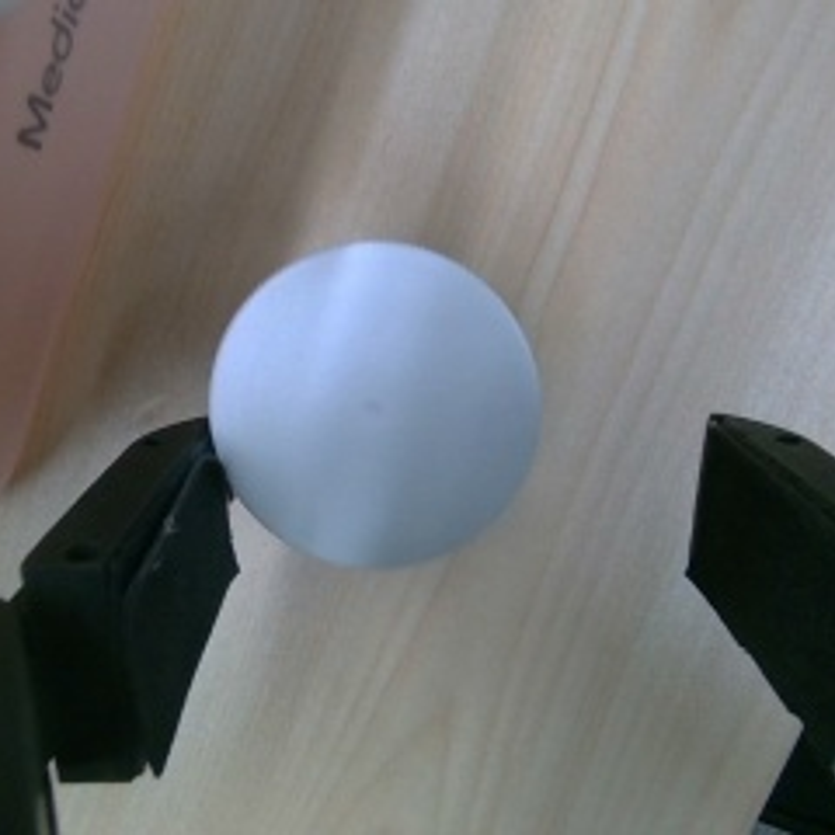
Question: What would you say the width of the round white cap at pixel (x=374, y=398) is? Reply in plain English.
Answer: Looks like 40 mm.

Question: Please tell me the depth of the round white cap at pixel (x=374, y=398) as seen from the camera. Reply in plain English.
Answer: It's roughly 92 mm from the lens.

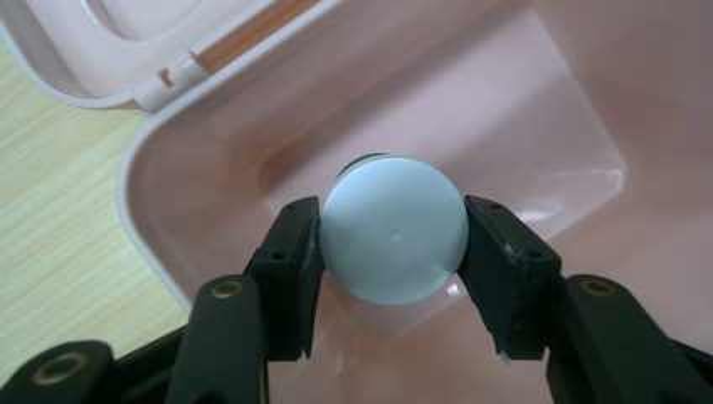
Question: What would you say the width of the pale blue round cap at pixel (x=396, y=229) is? Reply in plain English.
Answer: Looks like 39 mm.

Question: Please tell me the depth of the pale blue round cap at pixel (x=396, y=229) as seen from the camera. Reply in plain English.
Answer: It's roughly 94 mm from the lens.

